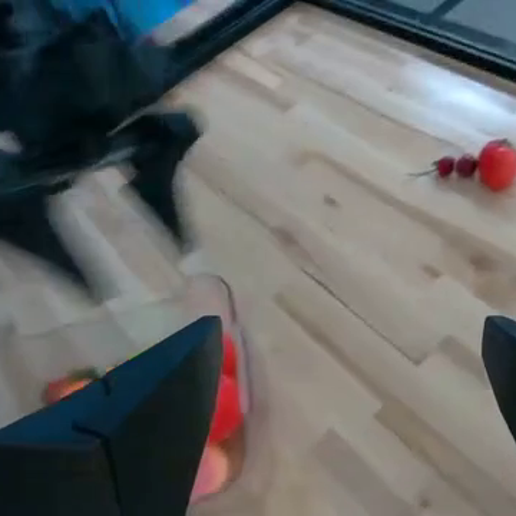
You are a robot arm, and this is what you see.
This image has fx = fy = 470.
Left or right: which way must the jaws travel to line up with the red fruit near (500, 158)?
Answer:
right
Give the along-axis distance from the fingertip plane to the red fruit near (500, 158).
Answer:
15.0in
